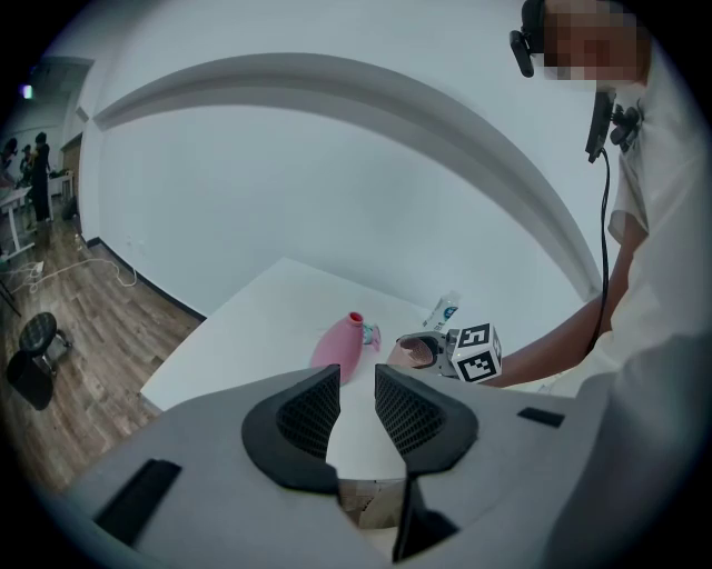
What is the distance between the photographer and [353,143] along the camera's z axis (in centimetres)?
50.7

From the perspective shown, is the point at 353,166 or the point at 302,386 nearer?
the point at 302,386

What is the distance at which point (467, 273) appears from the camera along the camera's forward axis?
688 millimetres

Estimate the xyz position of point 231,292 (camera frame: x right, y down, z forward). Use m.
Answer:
(-0.712, 0.045, 0.816)

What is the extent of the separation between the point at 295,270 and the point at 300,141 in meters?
0.50

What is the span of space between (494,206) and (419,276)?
1.479ft

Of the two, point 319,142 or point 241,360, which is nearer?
point 241,360

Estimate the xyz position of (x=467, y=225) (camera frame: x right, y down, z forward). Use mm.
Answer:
(453, -248, 601)

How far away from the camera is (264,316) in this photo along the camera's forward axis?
1.180ft

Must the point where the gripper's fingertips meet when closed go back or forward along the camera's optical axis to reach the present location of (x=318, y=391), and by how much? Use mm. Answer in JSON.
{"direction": "back", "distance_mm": 23}

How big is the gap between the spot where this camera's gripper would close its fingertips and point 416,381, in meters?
0.04

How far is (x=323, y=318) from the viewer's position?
0.43 m

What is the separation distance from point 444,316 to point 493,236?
1.478ft

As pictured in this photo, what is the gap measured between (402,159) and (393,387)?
0.69 m

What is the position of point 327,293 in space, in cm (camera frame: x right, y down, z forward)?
(-10.0, 3.0, 54.1)

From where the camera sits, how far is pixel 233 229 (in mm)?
665

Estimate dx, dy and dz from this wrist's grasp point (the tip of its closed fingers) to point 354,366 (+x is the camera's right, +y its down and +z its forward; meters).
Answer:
(-0.015, 0.089, 0.165)

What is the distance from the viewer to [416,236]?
0.64 metres

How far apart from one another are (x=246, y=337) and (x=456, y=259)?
2.563ft

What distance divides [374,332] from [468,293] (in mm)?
580

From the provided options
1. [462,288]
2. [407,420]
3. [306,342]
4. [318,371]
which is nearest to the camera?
[407,420]

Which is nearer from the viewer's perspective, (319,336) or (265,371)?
(265,371)

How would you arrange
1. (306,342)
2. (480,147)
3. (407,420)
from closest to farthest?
1. (407,420)
2. (306,342)
3. (480,147)

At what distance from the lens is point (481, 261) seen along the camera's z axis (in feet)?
2.16

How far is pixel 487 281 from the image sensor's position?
2.284 feet

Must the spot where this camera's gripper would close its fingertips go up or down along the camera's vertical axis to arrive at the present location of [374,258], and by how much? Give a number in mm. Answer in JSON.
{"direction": "up", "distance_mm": 164}

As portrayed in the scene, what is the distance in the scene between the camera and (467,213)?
58.3 cm
